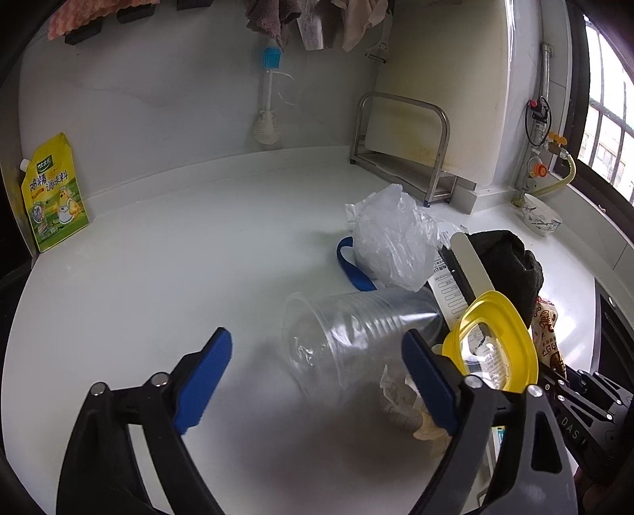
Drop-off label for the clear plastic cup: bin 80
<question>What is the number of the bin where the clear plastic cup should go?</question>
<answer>The clear plastic cup should go in bin 80.</answer>
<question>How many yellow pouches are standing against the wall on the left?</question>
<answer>Just one</answer>
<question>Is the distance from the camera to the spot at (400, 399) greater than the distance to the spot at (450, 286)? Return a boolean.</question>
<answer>false</answer>
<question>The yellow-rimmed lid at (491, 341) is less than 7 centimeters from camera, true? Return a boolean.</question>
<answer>false</answer>
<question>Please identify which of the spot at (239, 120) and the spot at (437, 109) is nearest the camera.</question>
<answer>spot at (437, 109)</answer>
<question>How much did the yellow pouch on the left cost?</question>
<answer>The photo doesn't show what the pouch cost, so I can't tell.</answer>
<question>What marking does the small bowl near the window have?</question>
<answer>The white bowl has dark decorative markings on its outside.</answer>
